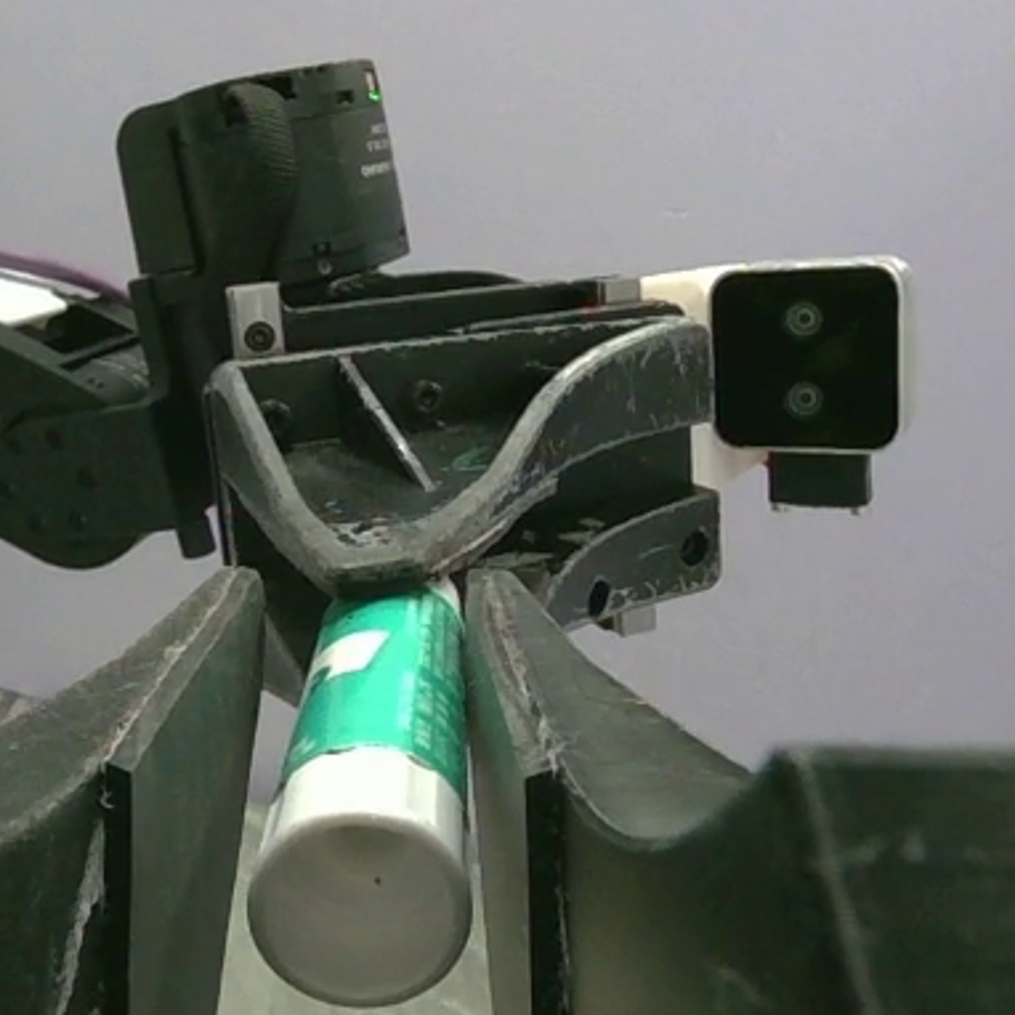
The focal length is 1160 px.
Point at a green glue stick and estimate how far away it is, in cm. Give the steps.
Location: (378, 729)
Edge pixels: (275, 797), (468, 793)
Apparent size = √((468 − 275)² + (797 − 793)²) = 193 px
Real size ≈ 1.8 cm
Depth = focal length × real size / apparent size = 1160 × 1.8 / 193 = 10.8 cm
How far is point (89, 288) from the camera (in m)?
0.377
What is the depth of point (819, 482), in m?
0.268
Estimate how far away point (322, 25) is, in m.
0.611
